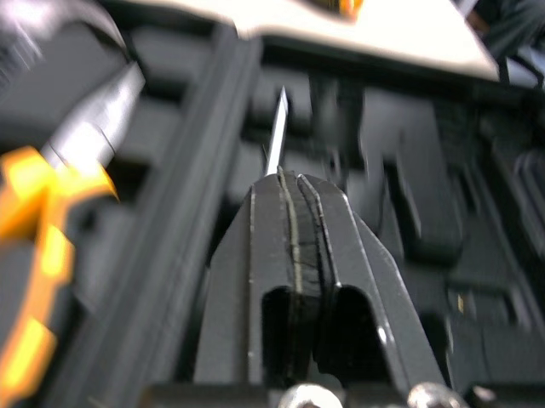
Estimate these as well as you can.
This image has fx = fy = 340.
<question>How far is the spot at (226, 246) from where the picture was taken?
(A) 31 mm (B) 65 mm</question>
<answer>B</answer>
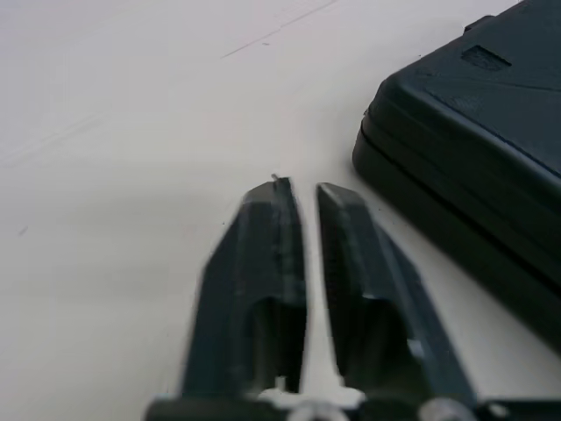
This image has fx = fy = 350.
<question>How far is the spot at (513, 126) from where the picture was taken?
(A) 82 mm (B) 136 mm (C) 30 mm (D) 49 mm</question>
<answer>B</answer>
